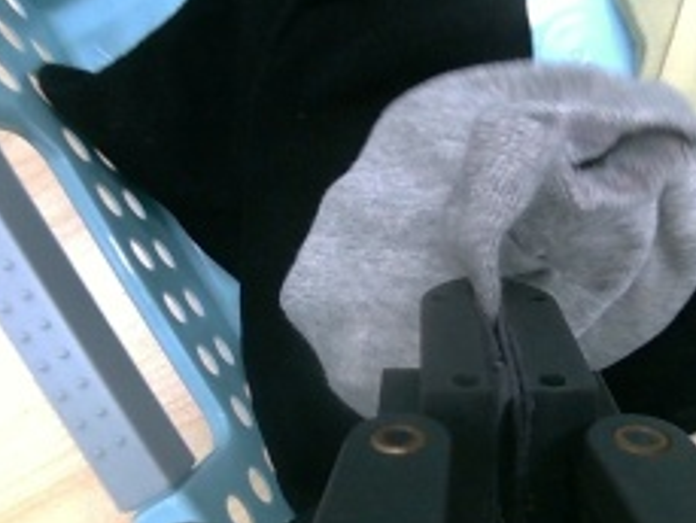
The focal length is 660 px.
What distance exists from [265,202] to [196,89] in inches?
1.31

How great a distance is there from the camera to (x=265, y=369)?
0.584 ft

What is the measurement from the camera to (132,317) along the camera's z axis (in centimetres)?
20.2

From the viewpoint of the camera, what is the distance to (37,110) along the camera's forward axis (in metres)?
0.156

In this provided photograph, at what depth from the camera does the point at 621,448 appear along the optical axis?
67 mm

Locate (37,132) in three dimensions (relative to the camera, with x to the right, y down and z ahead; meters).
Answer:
(-0.066, -0.028, 0.151)

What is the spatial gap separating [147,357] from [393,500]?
0.155 meters

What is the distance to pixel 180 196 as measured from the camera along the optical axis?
0.180 meters

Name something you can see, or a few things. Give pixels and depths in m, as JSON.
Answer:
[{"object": "black sock", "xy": [326, 95], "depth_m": 0.185}]

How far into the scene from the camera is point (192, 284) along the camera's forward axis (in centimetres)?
18.5

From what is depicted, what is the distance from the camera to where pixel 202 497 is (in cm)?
12.4

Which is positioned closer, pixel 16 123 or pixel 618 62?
pixel 16 123

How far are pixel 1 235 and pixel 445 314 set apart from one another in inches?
3.07

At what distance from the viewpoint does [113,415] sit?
0.119 m

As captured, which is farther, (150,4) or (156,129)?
(150,4)

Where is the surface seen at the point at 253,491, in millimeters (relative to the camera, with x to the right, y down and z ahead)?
(-20, 50, 144)

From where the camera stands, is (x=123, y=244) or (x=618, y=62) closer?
(x=123, y=244)

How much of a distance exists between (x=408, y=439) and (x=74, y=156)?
0.393 feet
